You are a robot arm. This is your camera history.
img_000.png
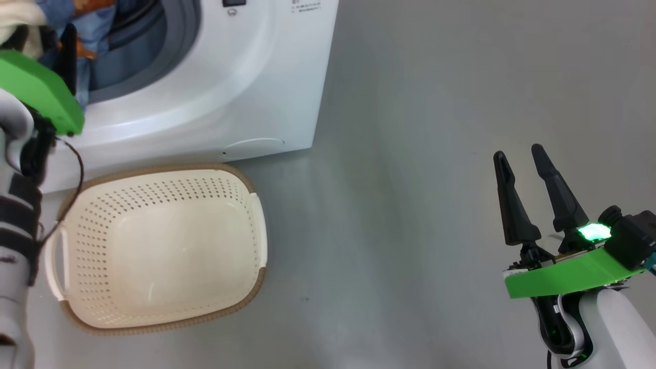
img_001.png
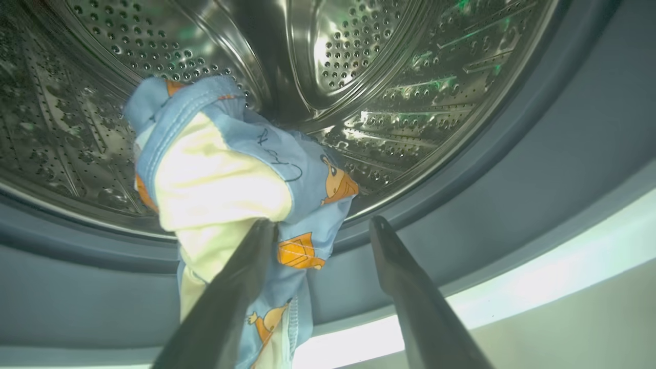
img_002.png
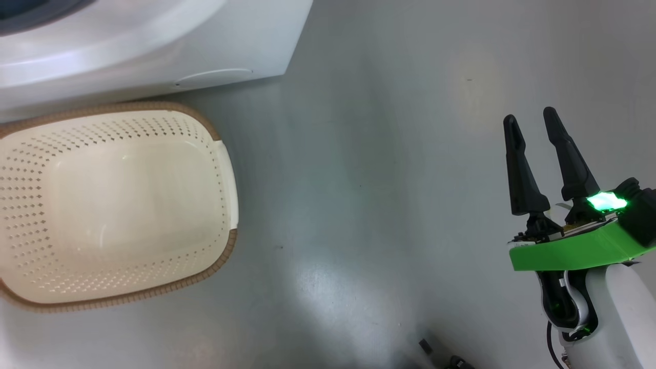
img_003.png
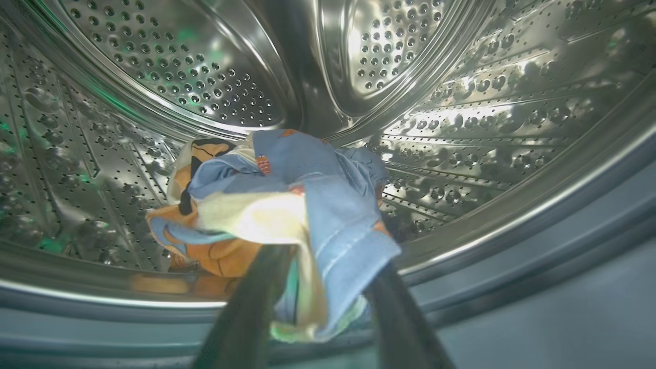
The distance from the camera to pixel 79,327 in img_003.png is 11 centimetres.
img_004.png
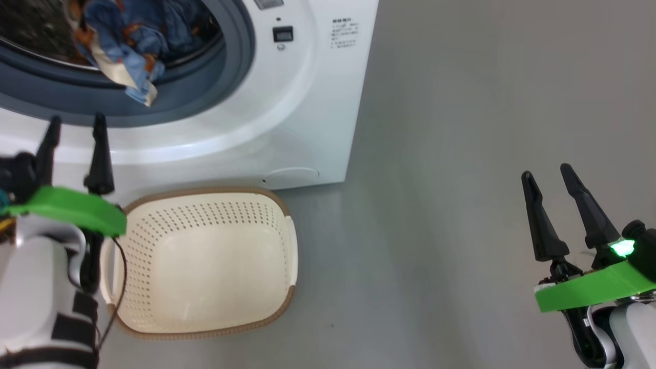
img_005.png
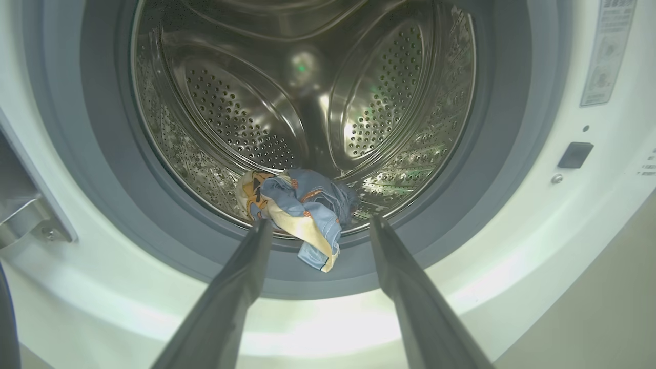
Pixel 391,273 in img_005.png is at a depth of 8 centimetres.
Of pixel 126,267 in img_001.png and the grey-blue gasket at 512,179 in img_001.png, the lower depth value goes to the grey-blue gasket at 512,179 in img_001.png.
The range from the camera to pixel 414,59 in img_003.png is 30 centimetres.
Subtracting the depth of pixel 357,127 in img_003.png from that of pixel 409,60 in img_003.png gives -6 centimetres.
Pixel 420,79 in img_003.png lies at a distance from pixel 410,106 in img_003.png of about 3 centimetres.
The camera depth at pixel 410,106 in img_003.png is 32 centimetres.
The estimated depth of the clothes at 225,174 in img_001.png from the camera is 12 centimetres.
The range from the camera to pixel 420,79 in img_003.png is 31 centimetres.
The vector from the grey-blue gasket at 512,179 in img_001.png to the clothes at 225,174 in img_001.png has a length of 15 centimetres.
